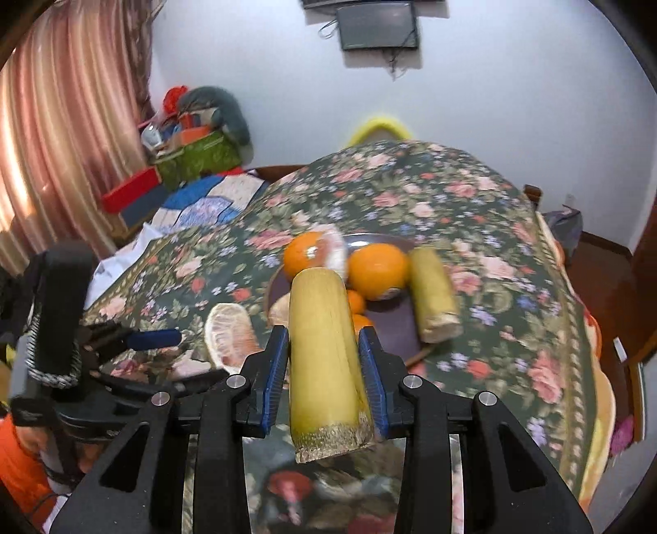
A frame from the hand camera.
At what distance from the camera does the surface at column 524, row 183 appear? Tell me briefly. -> It's about 42.0 inches away.
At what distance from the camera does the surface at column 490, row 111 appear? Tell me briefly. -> It's about 35.6 inches away.
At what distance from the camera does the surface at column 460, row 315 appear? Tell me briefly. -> It's about 8.8 inches away.
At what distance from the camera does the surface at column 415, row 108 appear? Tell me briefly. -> It's about 42.3 inches away.
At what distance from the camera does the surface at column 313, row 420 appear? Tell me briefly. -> It's about 3.4 inches away.
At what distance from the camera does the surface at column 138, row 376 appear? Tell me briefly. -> It's about 7.6 inches away.
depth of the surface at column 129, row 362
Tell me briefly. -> The camera is 8.0 inches from the surface at column 129, row 362.
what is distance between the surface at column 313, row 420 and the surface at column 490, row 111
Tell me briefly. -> Roughly 59.2 inches.
